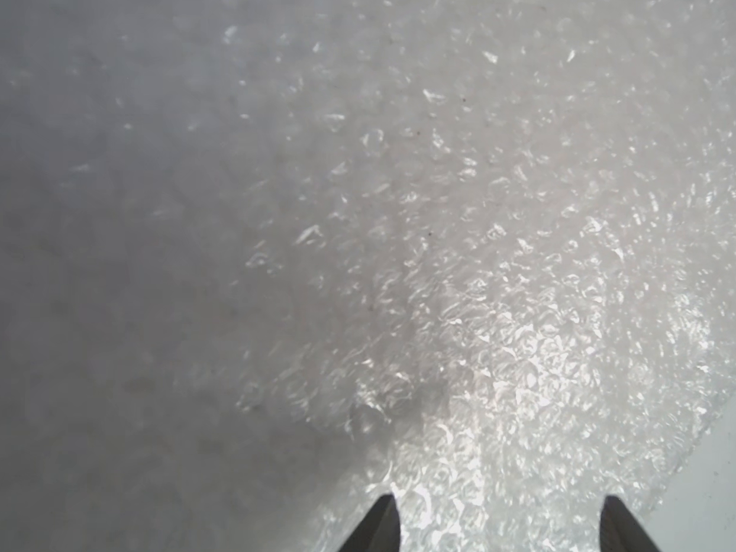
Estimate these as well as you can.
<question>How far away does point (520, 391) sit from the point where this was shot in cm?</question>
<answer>13.3 centimetres</answer>
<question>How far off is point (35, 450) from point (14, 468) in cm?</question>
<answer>0.4 centimetres</answer>
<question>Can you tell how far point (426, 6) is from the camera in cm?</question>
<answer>10.5 centimetres</answer>
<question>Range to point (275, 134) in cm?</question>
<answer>10.1 centimetres</answer>
